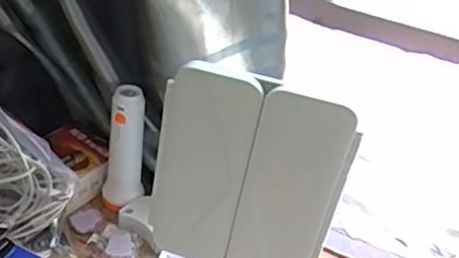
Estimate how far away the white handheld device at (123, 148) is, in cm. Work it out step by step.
Opposite edges: (119, 85), (117, 212)
Actual size ≈ 13.3 cm
Apparent size = √((119 - 117)² + (212 - 85)²) = 127 px
Focal length ≈ 580 px
Distance from the camera = focal length × actual size / apparent size = 580 × 13.3 / 127 = 60.7 cm
